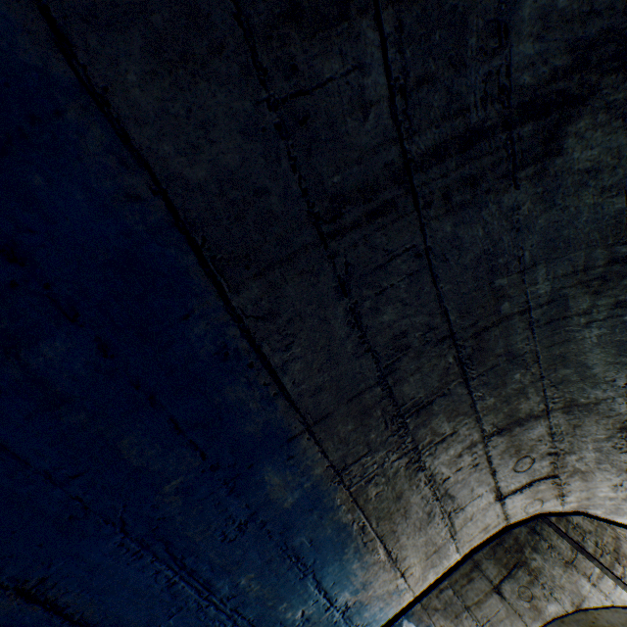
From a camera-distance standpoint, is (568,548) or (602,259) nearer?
(602,259)

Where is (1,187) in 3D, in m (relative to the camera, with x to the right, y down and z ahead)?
(-0.62, -0.25, 0.63)

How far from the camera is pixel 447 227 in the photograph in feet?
3.51

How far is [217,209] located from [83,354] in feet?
1.66

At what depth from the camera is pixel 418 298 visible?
1149 millimetres

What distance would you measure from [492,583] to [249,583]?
3.01 metres

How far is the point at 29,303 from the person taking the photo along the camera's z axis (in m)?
0.73

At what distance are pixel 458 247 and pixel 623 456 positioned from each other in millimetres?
1452

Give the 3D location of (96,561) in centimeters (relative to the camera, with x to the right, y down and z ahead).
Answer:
(-69, 79, 99)

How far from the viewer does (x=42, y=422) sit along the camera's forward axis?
82 cm

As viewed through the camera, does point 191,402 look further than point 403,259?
No

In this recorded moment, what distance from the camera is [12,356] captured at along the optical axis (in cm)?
75

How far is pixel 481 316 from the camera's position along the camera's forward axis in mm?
1249

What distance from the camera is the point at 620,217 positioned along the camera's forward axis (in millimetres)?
1042

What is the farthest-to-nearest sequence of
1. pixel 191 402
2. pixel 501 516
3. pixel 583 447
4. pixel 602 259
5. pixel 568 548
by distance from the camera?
pixel 568 548 → pixel 501 516 → pixel 583 447 → pixel 602 259 → pixel 191 402

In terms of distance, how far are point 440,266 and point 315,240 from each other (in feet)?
1.60

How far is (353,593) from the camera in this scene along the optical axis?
4.91 feet

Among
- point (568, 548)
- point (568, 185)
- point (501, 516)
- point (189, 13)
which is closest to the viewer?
point (189, 13)

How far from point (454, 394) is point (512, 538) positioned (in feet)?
9.46

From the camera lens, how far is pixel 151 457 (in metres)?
0.96

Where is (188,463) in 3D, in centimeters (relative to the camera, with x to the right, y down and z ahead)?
(-40, 49, 102)

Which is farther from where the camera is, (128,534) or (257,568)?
(257,568)

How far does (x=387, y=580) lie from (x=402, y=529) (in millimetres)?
313
